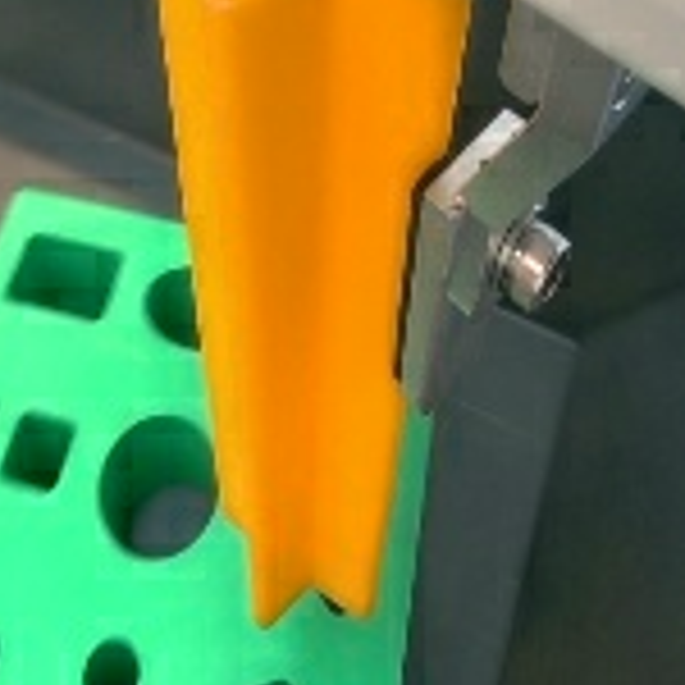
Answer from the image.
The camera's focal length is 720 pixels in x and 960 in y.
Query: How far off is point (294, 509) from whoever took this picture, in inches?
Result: Roughly 7.0 inches from the viewpoint.
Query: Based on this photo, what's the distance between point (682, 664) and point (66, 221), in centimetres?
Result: Approximately 31.6 centimetres.
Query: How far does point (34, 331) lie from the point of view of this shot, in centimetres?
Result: Depth: 33.3 centimetres.
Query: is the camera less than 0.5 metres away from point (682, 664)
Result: Yes.
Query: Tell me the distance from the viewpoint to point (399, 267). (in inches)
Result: Around 5.2 inches.
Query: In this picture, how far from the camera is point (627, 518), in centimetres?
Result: It's about 31.5 centimetres away.
